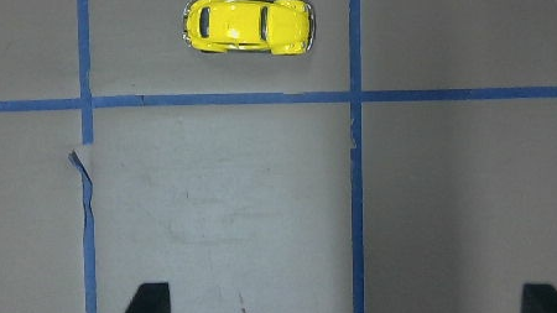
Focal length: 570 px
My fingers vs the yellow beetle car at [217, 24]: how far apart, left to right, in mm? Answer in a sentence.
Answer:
I'd say 81 millimeters to the left.
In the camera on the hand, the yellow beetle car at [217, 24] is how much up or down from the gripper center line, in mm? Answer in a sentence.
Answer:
Offset is 77 millimeters up.
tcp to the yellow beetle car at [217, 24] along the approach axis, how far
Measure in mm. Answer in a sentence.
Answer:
I'd say 326 millimeters.
